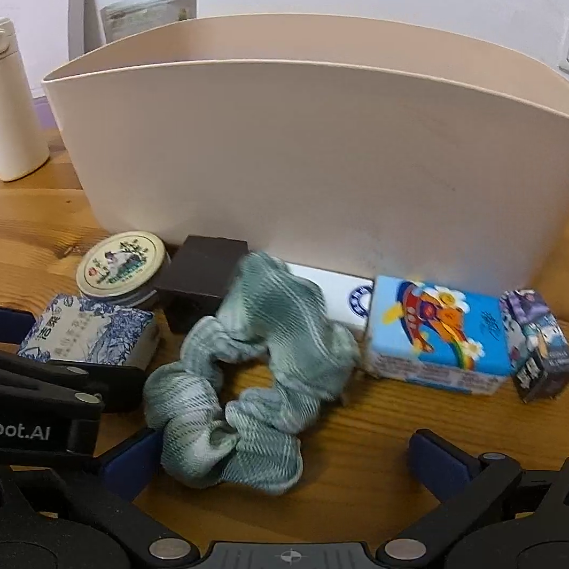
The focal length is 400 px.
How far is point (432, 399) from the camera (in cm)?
17.1
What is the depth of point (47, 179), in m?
0.316
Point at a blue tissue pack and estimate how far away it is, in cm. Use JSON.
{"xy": [431, 334], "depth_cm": 16.5}
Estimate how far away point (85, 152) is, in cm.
17.5
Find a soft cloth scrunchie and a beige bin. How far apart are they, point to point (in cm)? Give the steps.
Soft cloth scrunchie: at (271, 310), depth: about 14.0 cm
Beige bin: at (360, 146), depth: about 13.9 cm
Difference across the image: about 7.2 cm
Depth difference = 14.0 - 13.9 = 0.1 cm
Straight-line distance = sqrt(difference across the image^2 + depth difference^2) = sqrt(7.2^2 + 0.1^2) = 7.2 cm
